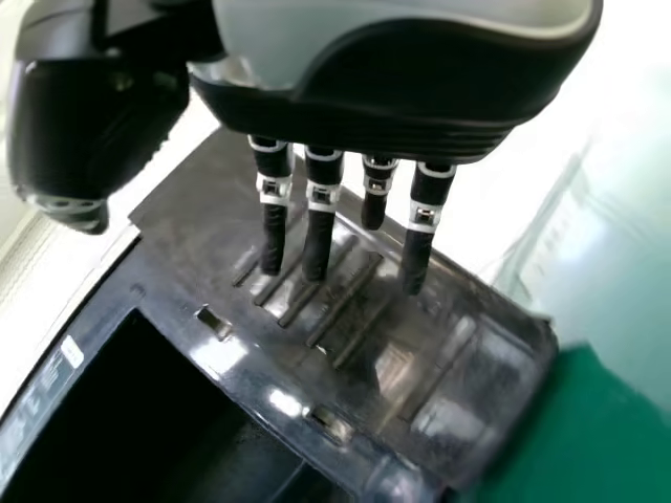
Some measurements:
The surface at (255, 253) — depth? In centimeters, please. No need to be exact.
Answer:
Its depth is about 21 centimetres.
Length of the straight line joining the surface at (255, 253) and the surface at (372, 485)? In centimeters, please. No need to be exact.
Answer:
Close to 15 centimetres.
Straight-line distance, the surface at (375, 258) to the surface at (523, 205)? In centimeters, please. No need to be exact.
Answer:
Around 55 centimetres, point to point.
Of the surface at (523, 205) and the surface at (271, 288), is the latter farther from the camera? (Y/N)
Answer:
N
Which one's further back, the surface at (196, 467) or the surface at (372, 485)?
Answer:
The surface at (196, 467), by depth.
Can you measure the surface at (271, 288) to the surface at (196, 467)? In centimeters, please. No need to be exact.
Answer:
It's about 41 centimetres.
What depth would a depth sensor at the camera report for the surface at (317, 314)? In centimeters, please. No need to be exact.
Answer:
About 20 centimetres.
